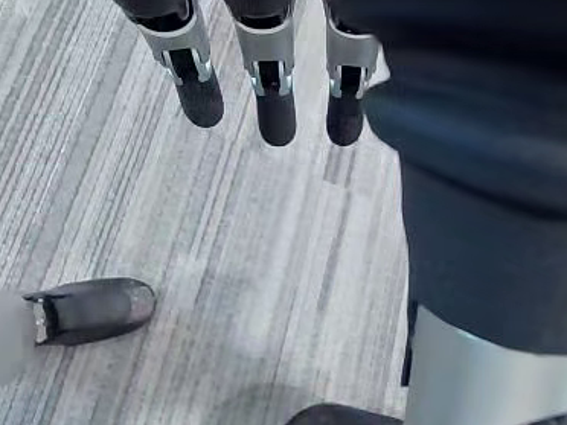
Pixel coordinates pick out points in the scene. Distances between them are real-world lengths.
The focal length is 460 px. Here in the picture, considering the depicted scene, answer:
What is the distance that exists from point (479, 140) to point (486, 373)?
0.153ft

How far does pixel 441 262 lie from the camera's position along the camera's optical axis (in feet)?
0.250

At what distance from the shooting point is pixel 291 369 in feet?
1.997

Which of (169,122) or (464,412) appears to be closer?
(464,412)

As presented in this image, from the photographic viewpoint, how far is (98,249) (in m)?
0.576

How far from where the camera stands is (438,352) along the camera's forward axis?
0.087 metres

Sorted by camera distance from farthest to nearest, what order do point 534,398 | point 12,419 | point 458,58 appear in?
point 12,419 > point 534,398 > point 458,58

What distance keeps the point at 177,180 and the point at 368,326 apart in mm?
321

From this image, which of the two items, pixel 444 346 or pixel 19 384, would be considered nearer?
pixel 444 346

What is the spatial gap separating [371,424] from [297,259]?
0.234m

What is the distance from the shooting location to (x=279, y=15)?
0.132m

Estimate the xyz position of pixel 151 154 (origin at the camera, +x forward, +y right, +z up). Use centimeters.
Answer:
(60.4, -15.7, 7.1)

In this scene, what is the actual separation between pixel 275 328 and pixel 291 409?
103mm

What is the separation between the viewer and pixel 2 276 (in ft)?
1.802

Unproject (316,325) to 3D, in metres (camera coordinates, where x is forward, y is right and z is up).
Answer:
(0.625, 0.045, -0.151)

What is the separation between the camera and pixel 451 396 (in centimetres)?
9.6

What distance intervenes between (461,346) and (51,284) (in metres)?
0.556

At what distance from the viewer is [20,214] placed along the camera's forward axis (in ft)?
1.843

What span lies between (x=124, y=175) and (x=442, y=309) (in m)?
0.558

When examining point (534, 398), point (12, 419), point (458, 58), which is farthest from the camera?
point (12, 419)

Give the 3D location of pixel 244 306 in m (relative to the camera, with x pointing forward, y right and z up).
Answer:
(0.606, -0.047, -0.119)

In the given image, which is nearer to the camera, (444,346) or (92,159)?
(444,346)

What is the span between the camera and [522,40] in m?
0.051
